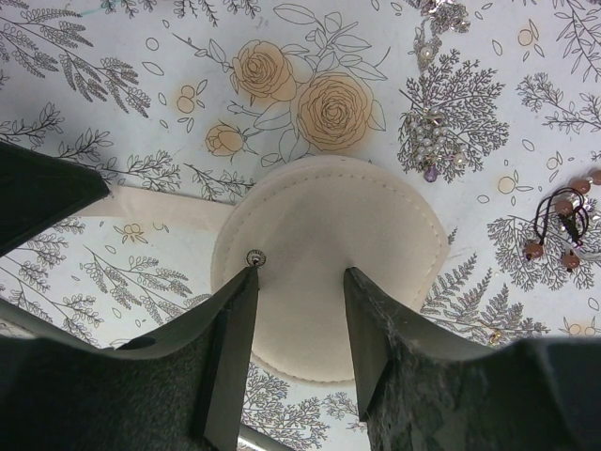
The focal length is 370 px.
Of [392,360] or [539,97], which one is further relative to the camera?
[539,97]

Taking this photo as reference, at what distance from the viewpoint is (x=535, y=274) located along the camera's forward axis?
7.98 inches

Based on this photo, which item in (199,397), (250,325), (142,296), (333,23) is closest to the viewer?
(199,397)

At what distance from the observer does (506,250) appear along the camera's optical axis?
0.656 ft

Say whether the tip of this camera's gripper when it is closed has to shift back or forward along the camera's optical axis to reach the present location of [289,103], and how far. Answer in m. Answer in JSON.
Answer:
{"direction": "forward", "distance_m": 0.036}

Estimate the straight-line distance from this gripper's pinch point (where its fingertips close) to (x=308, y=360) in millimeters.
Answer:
40

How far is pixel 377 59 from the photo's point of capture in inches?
7.12

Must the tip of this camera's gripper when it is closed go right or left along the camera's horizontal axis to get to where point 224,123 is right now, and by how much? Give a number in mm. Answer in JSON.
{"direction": "left", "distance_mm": 39}

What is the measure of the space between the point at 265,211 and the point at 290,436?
0.156 metres

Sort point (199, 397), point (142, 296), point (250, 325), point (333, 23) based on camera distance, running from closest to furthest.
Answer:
point (199, 397) < point (250, 325) < point (333, 23) < point (142, 296)

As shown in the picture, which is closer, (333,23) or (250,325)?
(250,325)

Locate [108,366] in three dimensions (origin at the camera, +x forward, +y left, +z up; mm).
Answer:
(42, 22, -16)

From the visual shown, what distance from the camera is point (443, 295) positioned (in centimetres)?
20.5

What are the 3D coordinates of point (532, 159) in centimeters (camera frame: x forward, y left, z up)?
(19.0, -12.0, 3.7)

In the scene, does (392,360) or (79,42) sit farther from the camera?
(79,42)

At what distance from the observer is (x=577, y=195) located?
0.614 feet

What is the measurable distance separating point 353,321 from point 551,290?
0.487 feet

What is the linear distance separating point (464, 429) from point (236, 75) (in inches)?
7.02

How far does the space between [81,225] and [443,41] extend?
0.211m

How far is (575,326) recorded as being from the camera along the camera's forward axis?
0.685 feet

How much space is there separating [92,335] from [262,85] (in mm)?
170

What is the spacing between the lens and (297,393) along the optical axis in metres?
0.217

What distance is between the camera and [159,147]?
0.621ft

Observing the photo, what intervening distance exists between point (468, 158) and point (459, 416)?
0.168 metres

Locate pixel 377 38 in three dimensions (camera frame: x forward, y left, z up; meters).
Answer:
(0.179, -0.036, 0.094)

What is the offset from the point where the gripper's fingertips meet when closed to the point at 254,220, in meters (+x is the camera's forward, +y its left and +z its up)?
(-0.005, 0.019, 0.022)

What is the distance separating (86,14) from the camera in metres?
0.177
